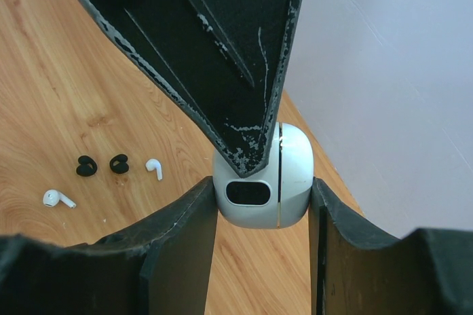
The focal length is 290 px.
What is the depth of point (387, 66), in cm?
54.3
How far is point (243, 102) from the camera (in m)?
0.099
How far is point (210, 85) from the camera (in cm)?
9.4
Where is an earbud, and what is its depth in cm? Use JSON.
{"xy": [54, 196], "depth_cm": 31.8}
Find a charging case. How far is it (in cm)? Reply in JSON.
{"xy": [262, 199], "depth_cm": 12.3}
